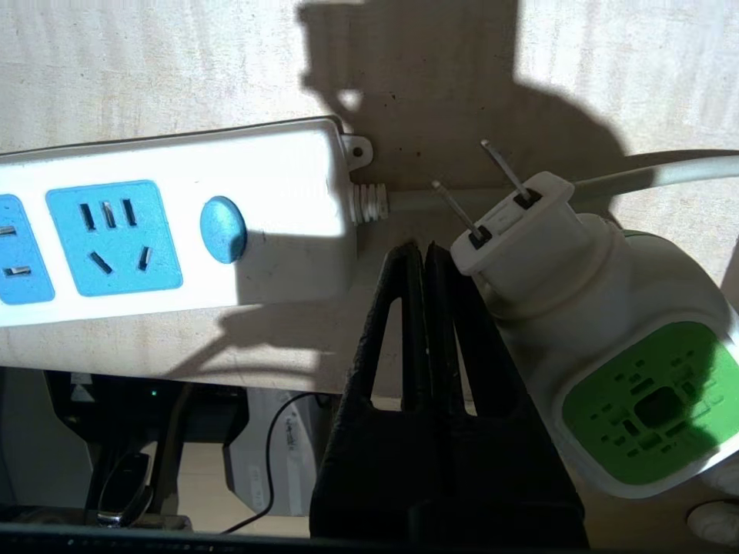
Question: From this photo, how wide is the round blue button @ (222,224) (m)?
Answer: 0.014m

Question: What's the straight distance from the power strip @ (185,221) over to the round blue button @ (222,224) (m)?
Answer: 0.012m

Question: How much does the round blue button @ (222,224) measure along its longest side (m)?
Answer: 0.021m

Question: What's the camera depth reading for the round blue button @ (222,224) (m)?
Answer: 0.153m

